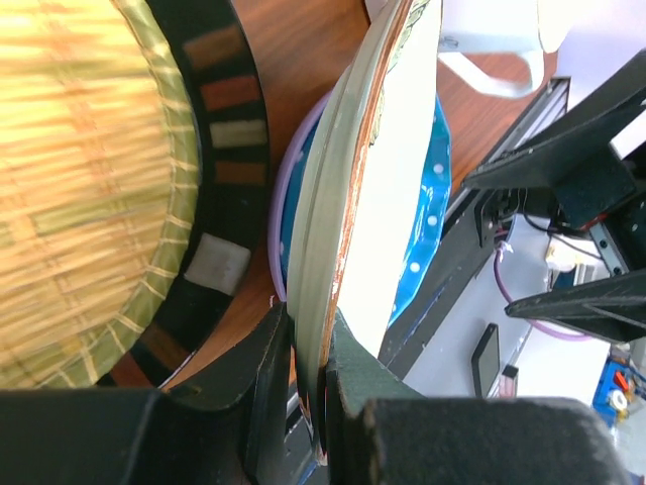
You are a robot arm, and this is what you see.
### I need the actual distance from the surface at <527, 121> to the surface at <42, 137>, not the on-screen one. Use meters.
0.628

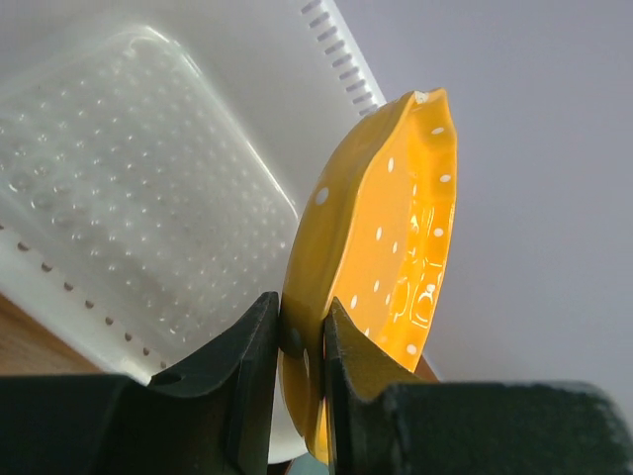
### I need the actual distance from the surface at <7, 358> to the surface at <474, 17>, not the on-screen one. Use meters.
0.406

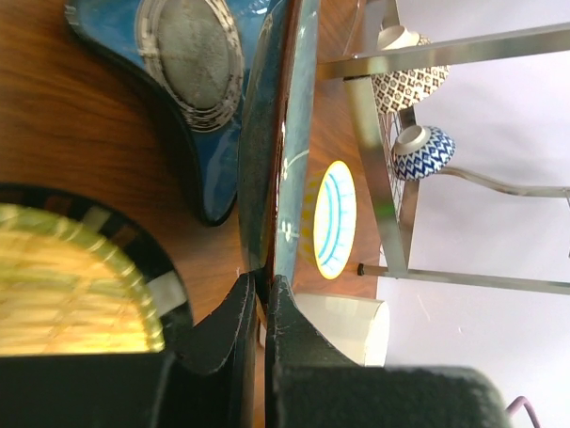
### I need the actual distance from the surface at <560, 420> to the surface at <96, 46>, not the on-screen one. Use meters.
0.903

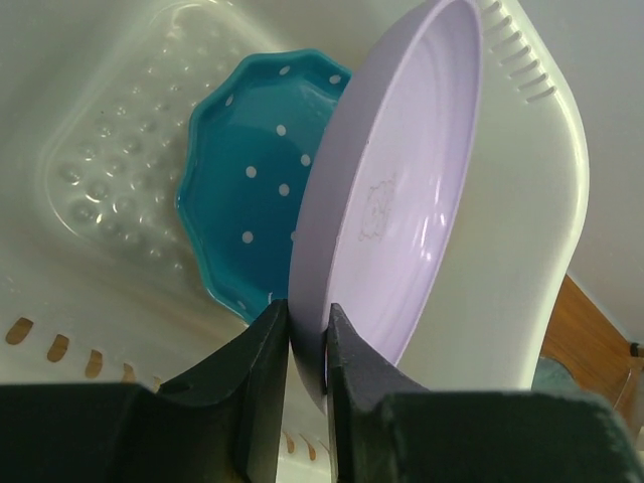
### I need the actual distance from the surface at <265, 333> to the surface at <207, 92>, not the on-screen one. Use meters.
0.236

